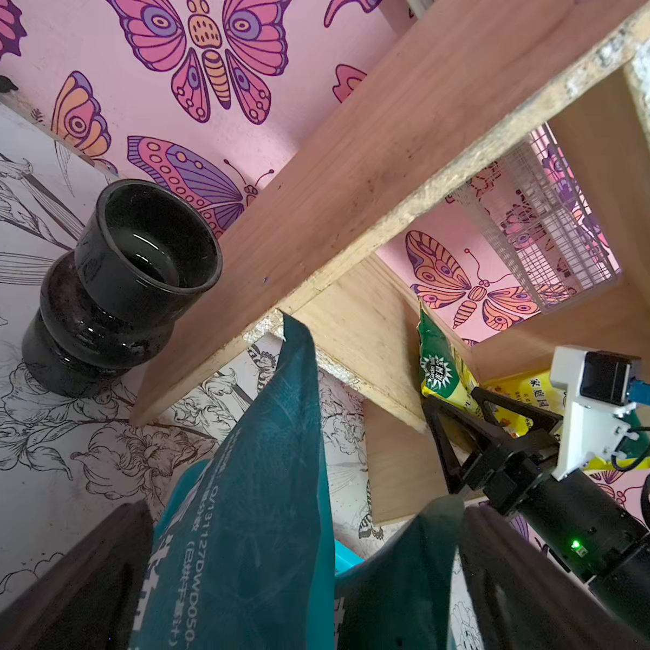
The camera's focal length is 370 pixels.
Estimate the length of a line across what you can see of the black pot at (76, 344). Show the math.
Real size ≈ 19.1 cm
Edge pixels: (54, 392), (183, 200)
Size in the image = sqrt((183 - 54)^2 + (392 - 200)^2) = 231 px
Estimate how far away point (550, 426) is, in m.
0.31
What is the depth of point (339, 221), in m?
0.23
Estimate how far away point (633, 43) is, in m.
0.14
